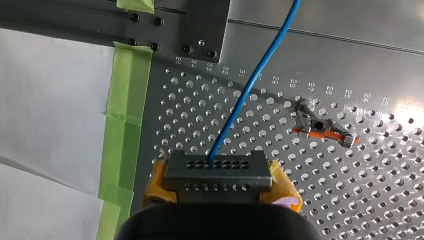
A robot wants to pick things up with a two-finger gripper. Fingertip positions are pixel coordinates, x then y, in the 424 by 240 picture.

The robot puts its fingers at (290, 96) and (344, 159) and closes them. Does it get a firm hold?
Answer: Yes

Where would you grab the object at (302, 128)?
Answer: [[312, 146], [321, 106]]

